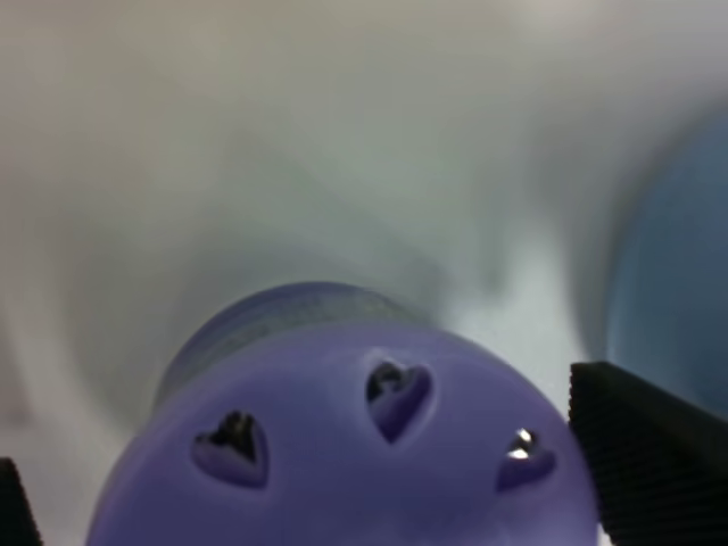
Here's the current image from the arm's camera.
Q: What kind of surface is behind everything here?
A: It looks like a pale, whitish surface, though it is too blurry to tell what it's made of.
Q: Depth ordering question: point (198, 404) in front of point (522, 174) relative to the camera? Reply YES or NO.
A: YES.
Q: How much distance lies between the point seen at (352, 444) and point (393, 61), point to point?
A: About 7.5 cm.
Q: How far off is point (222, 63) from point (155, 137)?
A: About 1.8 cm.
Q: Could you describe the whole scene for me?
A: A rounded, shiny purple object with heart-shaped holes sits at the bottom, with dark gripper parts at the lower edges. A smooth blue shape is partly visible on the right, and the pale background is very blurry.
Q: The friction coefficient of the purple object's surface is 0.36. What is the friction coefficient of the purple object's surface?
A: It is 0.36.
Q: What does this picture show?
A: It shows a close-up of a purple, dome-like top with heart-shaped cutouts near dark gripper fingers, with a blurry blue object to the right.
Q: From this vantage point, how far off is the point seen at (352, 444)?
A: About 8.8 cm.
